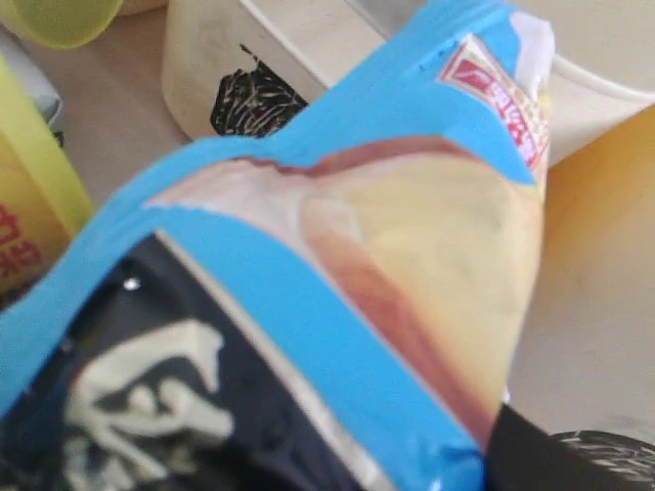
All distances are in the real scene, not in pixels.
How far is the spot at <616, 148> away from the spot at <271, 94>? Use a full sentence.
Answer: Taking depth into account, the spot at <616, 148> and the spot at <271, 94> are 11.9 cm apart.
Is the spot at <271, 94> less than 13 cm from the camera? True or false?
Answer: false
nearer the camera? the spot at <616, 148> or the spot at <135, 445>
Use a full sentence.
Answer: Of the spot at <616, 148> and the spot at <135, 445>, the camera is closer to the spot at <135, 445>.
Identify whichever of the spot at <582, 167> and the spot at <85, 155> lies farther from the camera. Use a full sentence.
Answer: Between the spot at <582, 167> and the spot at <85, 155>, the object deeper in the scene is the spot at <85, 155>.
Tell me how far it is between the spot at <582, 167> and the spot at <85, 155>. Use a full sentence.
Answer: A straight line from the spot at <582, 167> to the spot at <85, 155> would be 19.5 cm long.
